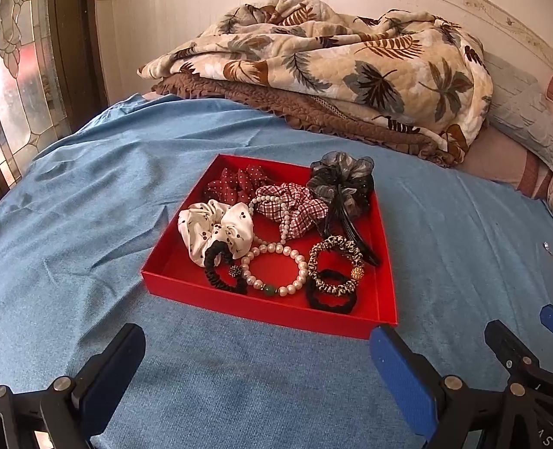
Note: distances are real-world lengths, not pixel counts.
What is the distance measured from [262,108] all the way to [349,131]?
0.680 ft

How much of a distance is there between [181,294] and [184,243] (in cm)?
7.4

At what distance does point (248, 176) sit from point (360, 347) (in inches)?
9.52

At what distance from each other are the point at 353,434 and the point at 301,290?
0.148m

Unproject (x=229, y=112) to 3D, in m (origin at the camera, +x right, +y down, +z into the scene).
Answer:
(-0.106, -0.265, 0.580)

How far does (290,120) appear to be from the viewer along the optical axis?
59.3cm

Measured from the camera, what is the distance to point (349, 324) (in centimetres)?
21.3

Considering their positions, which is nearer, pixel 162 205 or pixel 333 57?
pixel 162 205

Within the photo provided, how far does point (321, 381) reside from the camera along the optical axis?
7.55 inches

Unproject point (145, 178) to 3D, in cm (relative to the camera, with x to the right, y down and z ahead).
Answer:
(-20.6, -7.7, 38.1)

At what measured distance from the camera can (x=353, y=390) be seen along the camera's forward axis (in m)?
0.186

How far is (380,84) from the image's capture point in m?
0.487

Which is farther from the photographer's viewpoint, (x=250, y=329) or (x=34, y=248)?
(x=34, y=248)

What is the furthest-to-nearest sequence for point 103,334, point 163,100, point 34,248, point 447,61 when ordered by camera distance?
point 163,100, point 447,61, point 34,248, point 103,334

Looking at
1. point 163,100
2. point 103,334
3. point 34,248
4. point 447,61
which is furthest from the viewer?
point 163,100

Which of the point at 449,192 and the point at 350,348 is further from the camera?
the point at 449,192

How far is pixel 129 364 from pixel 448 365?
0.280 meters

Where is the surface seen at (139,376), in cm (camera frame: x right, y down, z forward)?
(-11.1, 12.2, 16.8)

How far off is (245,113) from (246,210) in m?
0.389

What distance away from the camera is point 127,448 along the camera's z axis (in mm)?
126

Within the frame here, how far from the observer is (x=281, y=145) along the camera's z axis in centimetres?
48.6

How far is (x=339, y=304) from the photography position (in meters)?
0.249

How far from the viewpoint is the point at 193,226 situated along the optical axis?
26.1 centimetres
